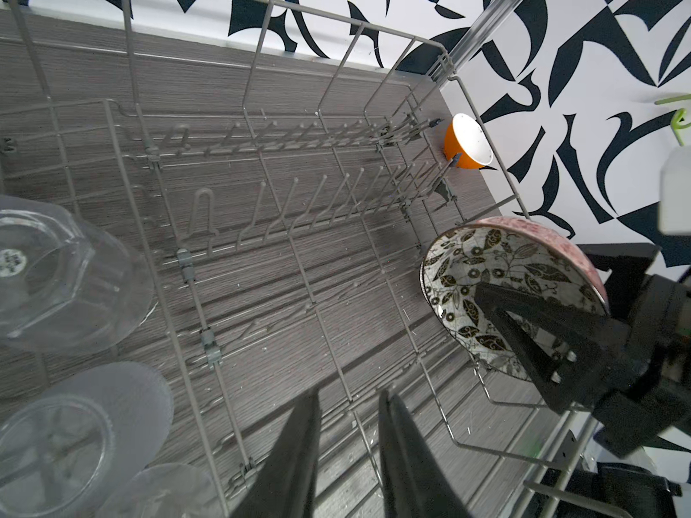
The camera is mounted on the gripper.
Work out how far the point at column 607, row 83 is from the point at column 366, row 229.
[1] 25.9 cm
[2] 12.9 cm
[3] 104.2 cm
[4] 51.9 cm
4
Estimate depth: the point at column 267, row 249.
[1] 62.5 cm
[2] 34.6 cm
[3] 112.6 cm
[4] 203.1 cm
2
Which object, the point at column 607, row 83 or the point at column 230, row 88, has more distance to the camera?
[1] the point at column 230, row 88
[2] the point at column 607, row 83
2
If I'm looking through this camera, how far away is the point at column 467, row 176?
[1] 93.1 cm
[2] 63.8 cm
2
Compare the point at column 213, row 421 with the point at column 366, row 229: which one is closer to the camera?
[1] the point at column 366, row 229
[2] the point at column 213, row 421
2
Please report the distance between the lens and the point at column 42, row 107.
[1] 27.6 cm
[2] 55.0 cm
1
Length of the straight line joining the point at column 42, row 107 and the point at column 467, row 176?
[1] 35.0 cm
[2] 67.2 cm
2
